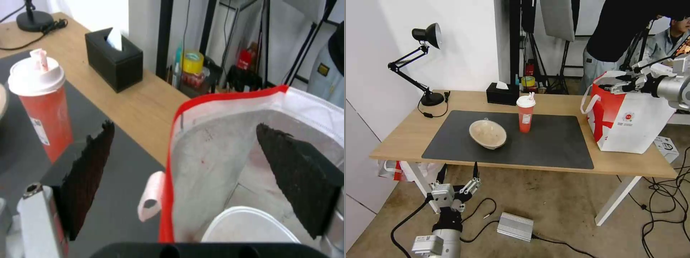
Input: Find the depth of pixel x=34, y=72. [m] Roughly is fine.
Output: 0.31
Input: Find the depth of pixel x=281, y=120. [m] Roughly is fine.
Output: 0.23
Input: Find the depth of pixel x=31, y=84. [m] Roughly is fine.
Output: 0.30
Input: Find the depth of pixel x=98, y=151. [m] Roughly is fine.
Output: 0.10
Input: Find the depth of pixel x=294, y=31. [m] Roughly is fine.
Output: 2.28
